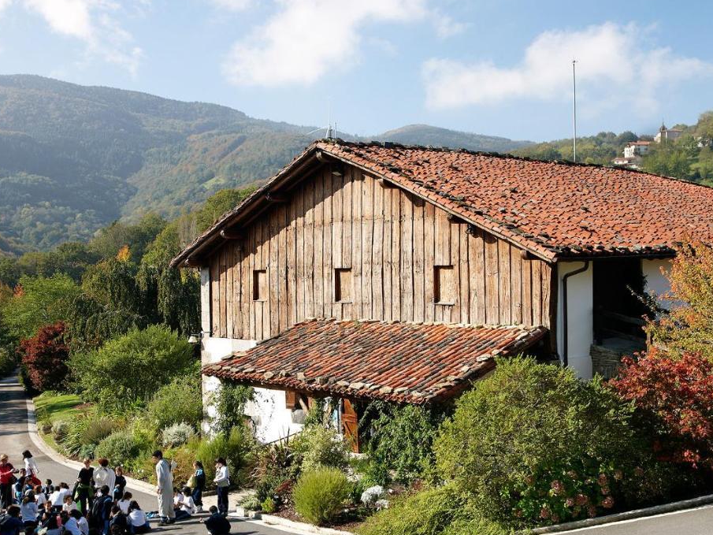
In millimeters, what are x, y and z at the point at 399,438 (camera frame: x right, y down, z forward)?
(769, 3071, 13109)

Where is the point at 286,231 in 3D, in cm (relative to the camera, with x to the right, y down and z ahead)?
(-186, -97, 1991)

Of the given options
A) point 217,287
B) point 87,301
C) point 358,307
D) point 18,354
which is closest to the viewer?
point 358,307

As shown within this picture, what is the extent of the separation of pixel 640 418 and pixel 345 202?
940cm

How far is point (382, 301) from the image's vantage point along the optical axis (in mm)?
17372

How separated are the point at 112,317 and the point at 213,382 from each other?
80.5 ft

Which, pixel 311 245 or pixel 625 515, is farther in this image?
pixel 311 245

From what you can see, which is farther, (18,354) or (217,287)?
(18,354)

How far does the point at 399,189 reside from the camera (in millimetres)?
16912

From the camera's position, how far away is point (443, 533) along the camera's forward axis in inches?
422

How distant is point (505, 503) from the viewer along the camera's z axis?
10.6 m

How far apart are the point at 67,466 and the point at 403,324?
1595 cm

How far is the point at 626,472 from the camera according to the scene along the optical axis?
10.7 m

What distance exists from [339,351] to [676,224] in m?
8.49

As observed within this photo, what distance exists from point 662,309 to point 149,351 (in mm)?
20888

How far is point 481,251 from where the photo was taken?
15148 mm

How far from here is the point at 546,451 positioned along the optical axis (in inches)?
409

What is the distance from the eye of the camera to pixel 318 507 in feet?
41.1

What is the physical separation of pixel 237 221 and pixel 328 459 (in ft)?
28.2

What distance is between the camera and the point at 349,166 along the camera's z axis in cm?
1819

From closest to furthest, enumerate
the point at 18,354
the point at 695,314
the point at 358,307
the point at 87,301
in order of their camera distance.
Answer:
1. the point at 695,314
2. the point at 358,307
3. the point at 87,301
4. the point at 18,354

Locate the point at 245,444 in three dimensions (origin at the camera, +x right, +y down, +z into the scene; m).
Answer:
(-2.60, 4.17, 17.41)

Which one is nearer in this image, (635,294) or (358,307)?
(635,294)
